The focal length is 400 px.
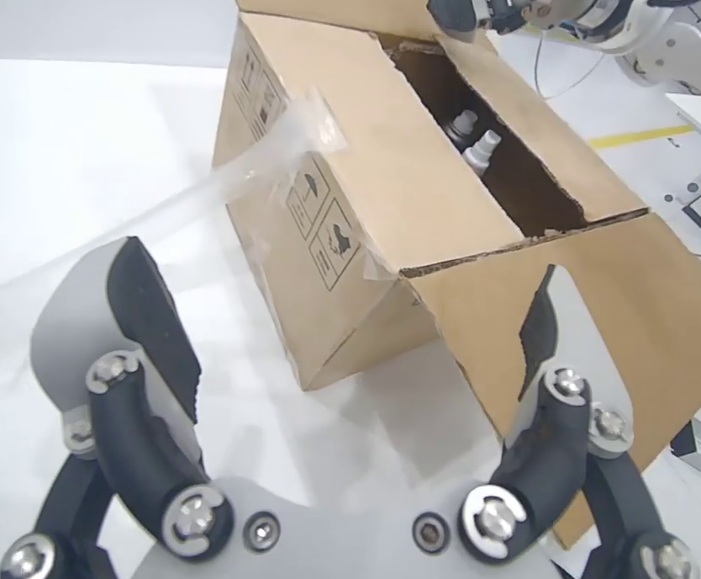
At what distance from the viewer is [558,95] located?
2.828 metres

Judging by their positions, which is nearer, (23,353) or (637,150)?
(23,353)

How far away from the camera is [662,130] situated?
3.518 m

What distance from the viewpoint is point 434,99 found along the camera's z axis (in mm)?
439

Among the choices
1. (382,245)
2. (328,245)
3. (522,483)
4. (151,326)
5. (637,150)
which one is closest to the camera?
(522,483)

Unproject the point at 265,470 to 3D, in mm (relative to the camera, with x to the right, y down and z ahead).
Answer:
(-57, 120, 278)

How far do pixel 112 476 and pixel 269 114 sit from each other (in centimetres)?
24.0

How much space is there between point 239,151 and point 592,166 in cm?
30.3

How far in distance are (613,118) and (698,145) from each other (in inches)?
57.66

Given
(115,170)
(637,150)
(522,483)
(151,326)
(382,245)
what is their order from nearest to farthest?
1. (522,483)
2. (151,326)
3. (382,245)
4. (115,170)
5. (637,150)

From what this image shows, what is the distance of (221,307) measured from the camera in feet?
1.061

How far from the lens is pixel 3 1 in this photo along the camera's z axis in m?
1.246

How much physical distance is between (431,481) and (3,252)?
362mm

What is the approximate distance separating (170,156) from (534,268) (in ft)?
1.138

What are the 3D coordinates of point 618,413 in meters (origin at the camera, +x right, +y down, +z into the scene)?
(0.057, 0.027, 0.087)

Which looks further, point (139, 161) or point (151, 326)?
point (139, 161)

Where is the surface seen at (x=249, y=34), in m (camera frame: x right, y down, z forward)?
(-0.070, -0.176, 0.257)

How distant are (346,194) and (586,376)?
14.5cm

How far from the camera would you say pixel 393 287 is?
198 millimetres

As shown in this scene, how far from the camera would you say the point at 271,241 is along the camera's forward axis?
0.973ft

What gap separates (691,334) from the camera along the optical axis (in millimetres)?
245

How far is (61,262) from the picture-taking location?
292mm

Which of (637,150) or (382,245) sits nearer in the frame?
(382,245)
